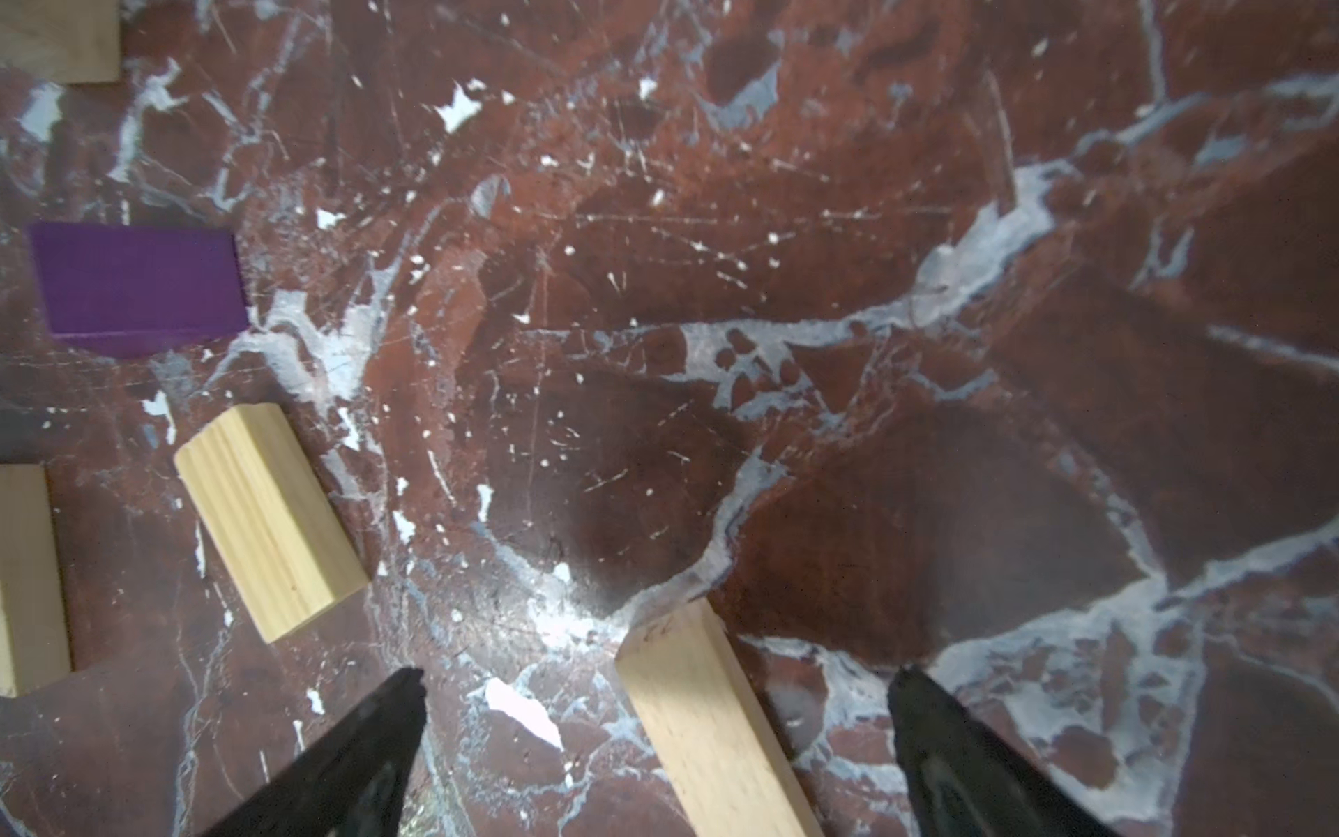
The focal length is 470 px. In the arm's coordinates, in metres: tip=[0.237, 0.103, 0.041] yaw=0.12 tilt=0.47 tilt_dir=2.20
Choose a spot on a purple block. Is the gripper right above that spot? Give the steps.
Purple block: pixel (141, 289)
Spot straight below the gripper: (664, 645)
Error right in the picture ≈ -0.150 m
Error up in the picture ≈ 0.085 m
Picture right, in the arm's axes = (cos(yaw), sin(yaw)) = (cos(0.12), sin(0.12)) = (0.993, 0.120)
Picture up, in the arm's axes = (-sin(yaw), cos(yaw)) = (-0.120, 0.993)
Move = error right * picture right + error up * picture up = -0.150 * (0.993, 0.120) + 0.085 * (-0.120, 0.993) = (-0.159, 0.066) m
New position = tip + move = (0.237, 0.103) + (-0.159, 0.066) = (0.078, 0.169) m
Distance to move = sqrt((-0.159)^2 + 0.066^2) = 0.172 m
Lined up (within 0.02 m)? 0.172 >= 0.02, so no
